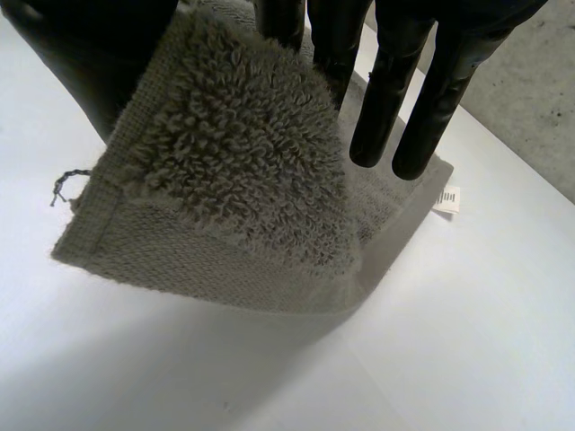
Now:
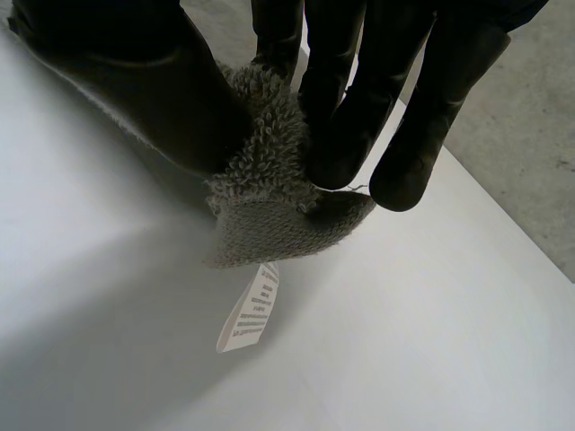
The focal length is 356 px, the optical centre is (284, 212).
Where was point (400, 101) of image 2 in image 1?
[491, 133]
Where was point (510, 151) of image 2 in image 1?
out of view
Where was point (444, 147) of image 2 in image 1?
[547, 183]
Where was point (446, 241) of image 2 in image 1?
[573, 293]
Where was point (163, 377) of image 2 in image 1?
out of view
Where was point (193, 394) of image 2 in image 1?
out of view
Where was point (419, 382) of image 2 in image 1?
out of view
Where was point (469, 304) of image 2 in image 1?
out of view
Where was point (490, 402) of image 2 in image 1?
out of view
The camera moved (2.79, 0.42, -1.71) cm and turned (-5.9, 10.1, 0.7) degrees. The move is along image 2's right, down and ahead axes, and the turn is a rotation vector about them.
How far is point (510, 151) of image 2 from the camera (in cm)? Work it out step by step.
Match in image 1: out of view, so can't triangulate
Depth ≈ 56.6 cm
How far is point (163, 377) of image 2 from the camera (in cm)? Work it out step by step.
Match in image 1: out of view, so can't triangulate
Depth ≈ 15.5 cm
